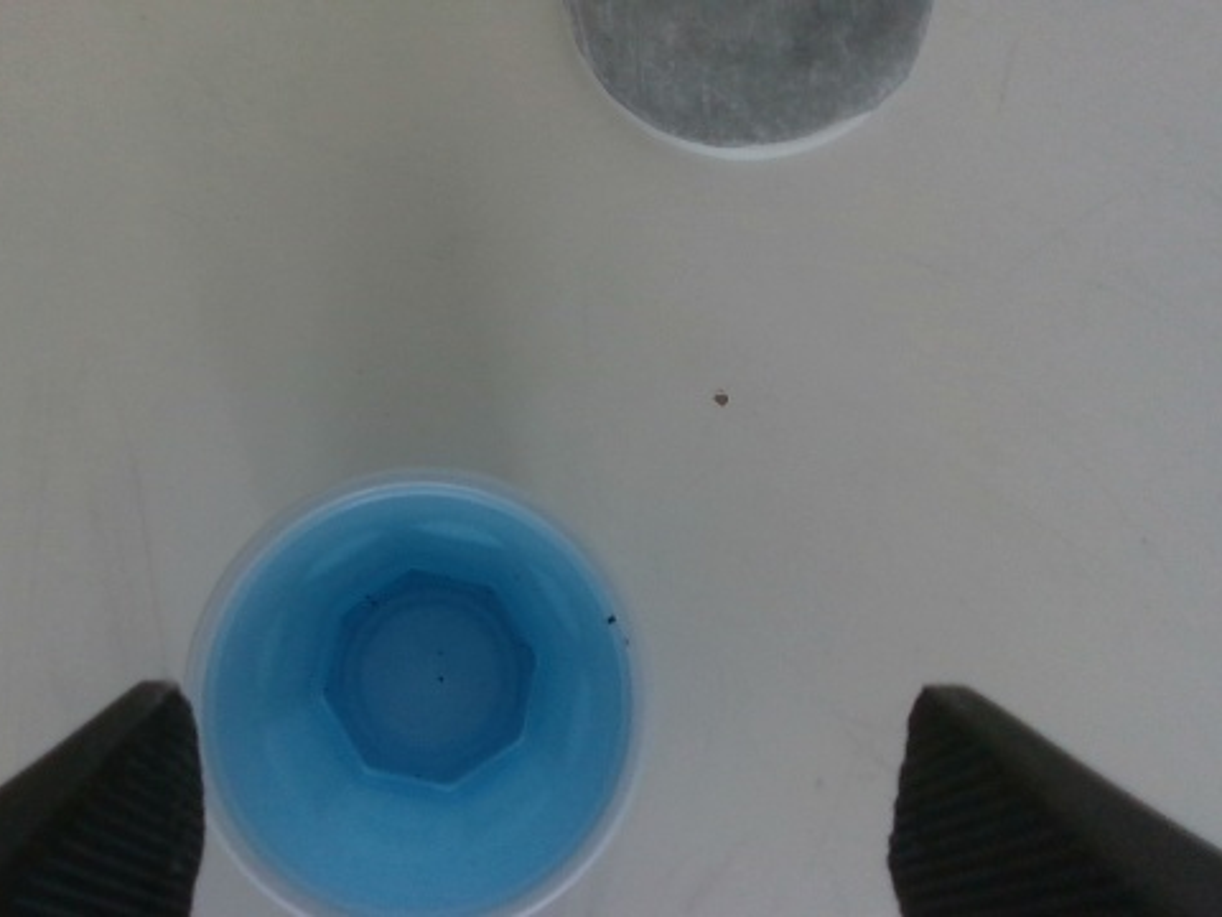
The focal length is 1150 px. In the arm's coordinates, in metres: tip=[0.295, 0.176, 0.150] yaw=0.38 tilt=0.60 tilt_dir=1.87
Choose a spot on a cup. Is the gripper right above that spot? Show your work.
Cup: at (418, 689)
Spot straight below the gripper: (488, 767)
Gap right in the image ≈ -0.015 m
Gap up in the image ≈ 0.017 m
Image right, in the arm's axes = (cos(yaw), sin(yaw)) = (cos(0.38), sin(0.38)) = (0.929, 0.371)
Image up, in the arm's axes = (-sin(yaw), cos(yaw)) = (-0.371, 0.929)
Move = gap right × image right + gap up × image up = -0.015 × (0.929, 0.371) + 0.017 × (-0.371, 0.929) = (-0.020, 0.010) m
Target = tip + move = (0.295, 0.176) + (-0.020, 0.010) = (0.275, 0.186) m
Length of the move = √((-0.020)² + 0.010²) = 0.022 m
Lined up (within 0.02 m)? 0.022 ≥ 0.02, so no
